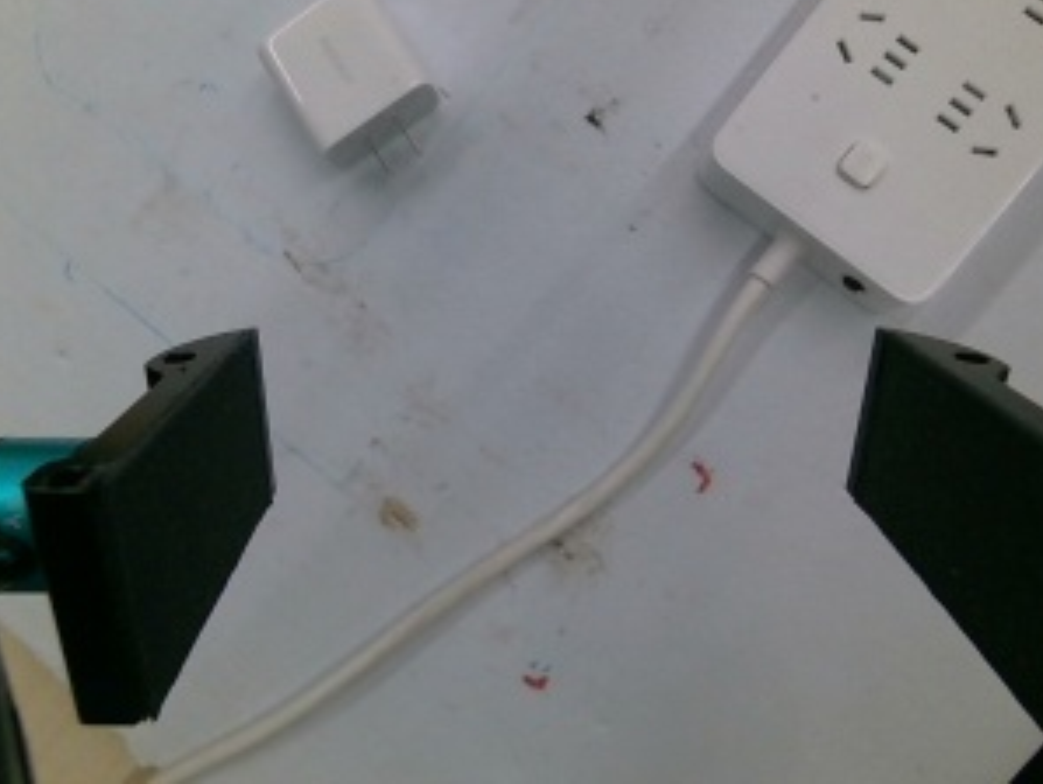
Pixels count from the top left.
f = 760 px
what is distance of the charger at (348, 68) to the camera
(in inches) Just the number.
10.4

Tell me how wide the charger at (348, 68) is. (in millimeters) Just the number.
44

